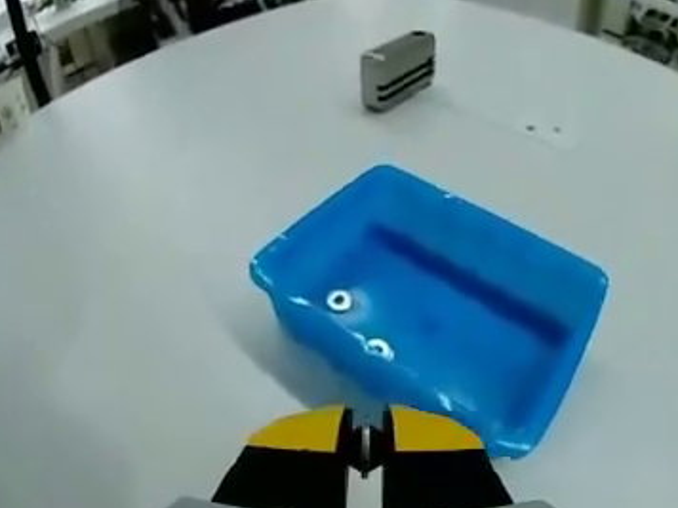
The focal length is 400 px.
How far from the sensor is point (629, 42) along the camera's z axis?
2.866 m

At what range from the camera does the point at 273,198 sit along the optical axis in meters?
0.330

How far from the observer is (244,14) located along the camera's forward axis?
1885mm

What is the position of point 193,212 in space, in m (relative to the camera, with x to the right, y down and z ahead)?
(-0.123, -0.033, 0.323)

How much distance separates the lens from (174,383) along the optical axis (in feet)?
0.722

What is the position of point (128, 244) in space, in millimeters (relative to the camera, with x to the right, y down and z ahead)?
(-173, -4, 300)

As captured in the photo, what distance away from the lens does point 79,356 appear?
229mm

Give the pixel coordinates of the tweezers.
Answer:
(358, 446)

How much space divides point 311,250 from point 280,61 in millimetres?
422

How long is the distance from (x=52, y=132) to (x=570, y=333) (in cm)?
65.6

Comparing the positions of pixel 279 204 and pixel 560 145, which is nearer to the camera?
pixel 279 204

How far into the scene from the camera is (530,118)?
0.406 m

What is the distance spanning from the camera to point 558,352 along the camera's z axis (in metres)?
0.213

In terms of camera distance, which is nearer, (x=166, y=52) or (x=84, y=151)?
(x=84, y=151)

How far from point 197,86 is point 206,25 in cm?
189.4

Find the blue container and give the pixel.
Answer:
[558, 356]

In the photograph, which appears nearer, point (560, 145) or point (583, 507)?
point (583, 507)

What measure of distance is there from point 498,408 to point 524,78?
47.2cm

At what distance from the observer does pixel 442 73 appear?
0.496 m
